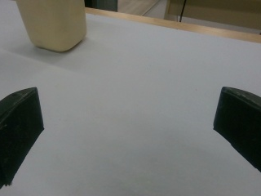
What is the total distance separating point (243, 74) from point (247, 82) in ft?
0.059

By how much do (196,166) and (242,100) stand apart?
104 millimetres

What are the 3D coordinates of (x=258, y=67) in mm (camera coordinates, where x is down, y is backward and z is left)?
(-47, -291, -198)

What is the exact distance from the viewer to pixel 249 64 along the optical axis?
0.295 metres

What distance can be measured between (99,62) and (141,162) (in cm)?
17.6

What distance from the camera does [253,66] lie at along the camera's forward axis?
291 mm

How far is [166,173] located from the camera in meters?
0.157

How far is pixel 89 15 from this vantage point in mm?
434

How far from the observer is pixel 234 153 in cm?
17.7

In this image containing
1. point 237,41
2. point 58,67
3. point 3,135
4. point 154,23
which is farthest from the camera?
point 154,23

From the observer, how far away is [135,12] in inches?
96.28

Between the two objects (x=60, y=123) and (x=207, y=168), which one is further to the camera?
(x=60, y=123)

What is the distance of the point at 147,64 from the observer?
0.282m

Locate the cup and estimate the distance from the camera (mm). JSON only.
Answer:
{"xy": [52, 24], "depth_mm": 255}

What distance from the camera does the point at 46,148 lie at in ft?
0.544

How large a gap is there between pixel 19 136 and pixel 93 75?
193 mm

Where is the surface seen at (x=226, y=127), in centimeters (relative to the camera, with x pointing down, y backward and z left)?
(1.4, -8.8, -4.6)

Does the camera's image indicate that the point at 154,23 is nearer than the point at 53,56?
No
